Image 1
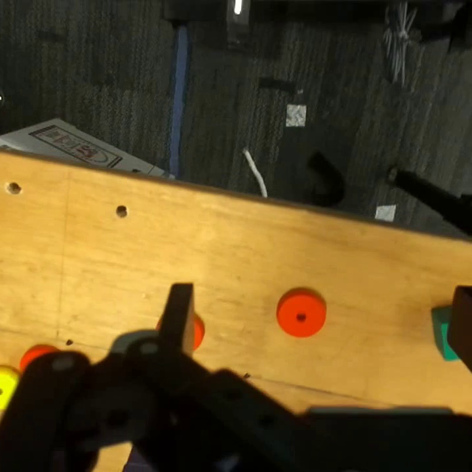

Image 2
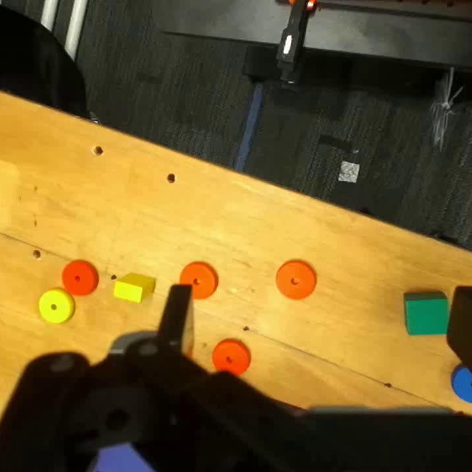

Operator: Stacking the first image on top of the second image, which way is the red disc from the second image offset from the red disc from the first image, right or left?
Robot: left
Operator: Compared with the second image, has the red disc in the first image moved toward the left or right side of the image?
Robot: right
